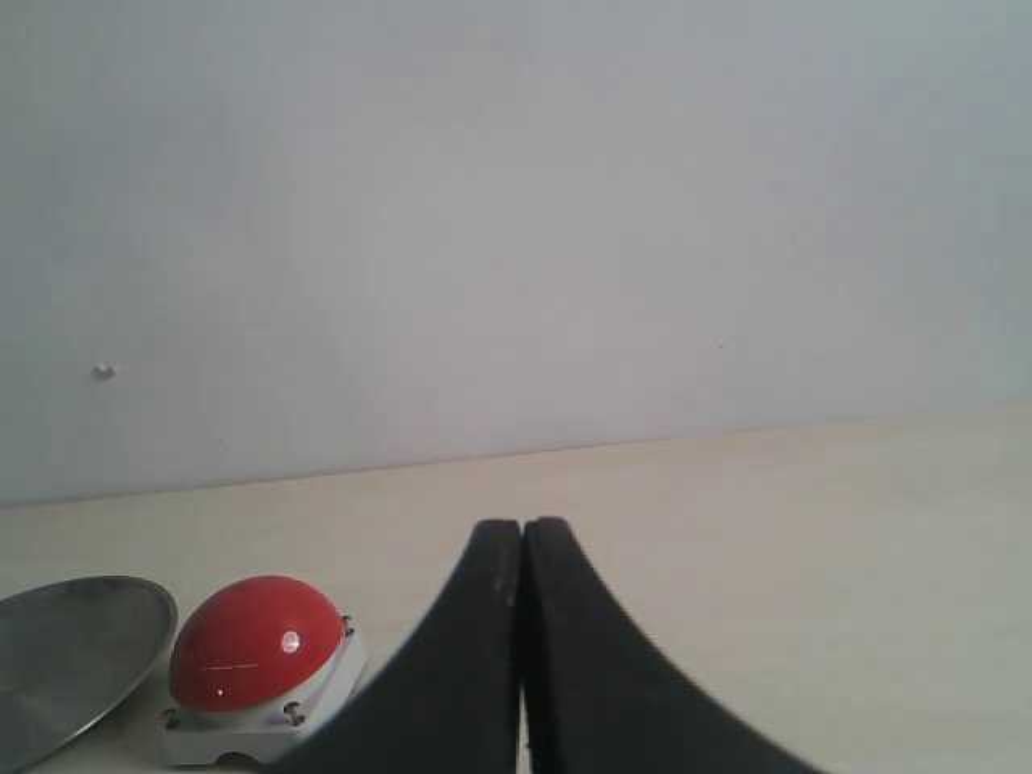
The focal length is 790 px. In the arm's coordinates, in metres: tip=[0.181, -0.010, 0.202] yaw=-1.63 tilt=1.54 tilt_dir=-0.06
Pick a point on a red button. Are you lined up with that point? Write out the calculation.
Red button: pixel (260, 640)
Going straight down, the gripper lands: below the picture
Gap right in the picture ≈ -0.156 m
Gap up in the picture ≈ 0.227 m
Picture right, in the arm's axes = (cos(yaw), sin(yaw)) = (cos(-1.63), sin(-1.63)) = (-0.059, -0.998)
Picture up, in the arm's axes = (-sin(yaw), cos(yaw)) = (0.998, -0.059)
Move = gap right · picture right + gap up · picture up = -0.156 · (-0.059, -0.998) + 0.227 · (0.998, -0.059) = (0.236, 0.142) m
New position = tip + move = (0.181, -0.010) + (0.236, 0.142) = (0.417, 0.132) m
Length of the move = √(0.236² + 0.142²) = 0.275 m
Lined up (within 0.02 m)? 0.275 ≥ 0.02, so no
